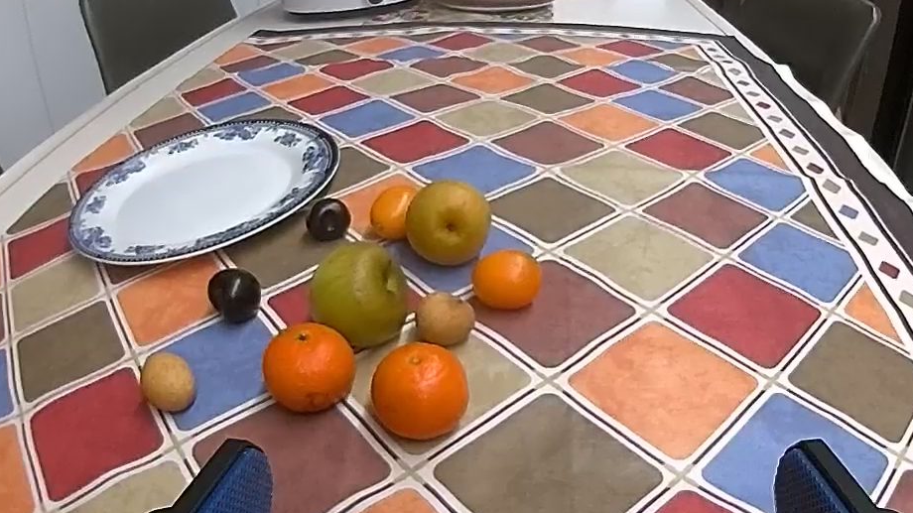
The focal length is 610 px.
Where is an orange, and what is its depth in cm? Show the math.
Pixel: (418, 383)
Edges: (419, 343), (419, 440)
Apparent size = 440 − 343 = 97 px
Real size ≈ 3.9 cm
Depth = focal length × real size ÷ apparent size = 610 × 3.9 ÷ 97 = 24.5 cm
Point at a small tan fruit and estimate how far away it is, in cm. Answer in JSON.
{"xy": [165, 378], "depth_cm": 24.0}
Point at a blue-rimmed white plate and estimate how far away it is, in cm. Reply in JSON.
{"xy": [203, 191], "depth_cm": 41.5}
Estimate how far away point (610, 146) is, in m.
0.49
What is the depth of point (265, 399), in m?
0.26
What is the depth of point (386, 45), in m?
0.75
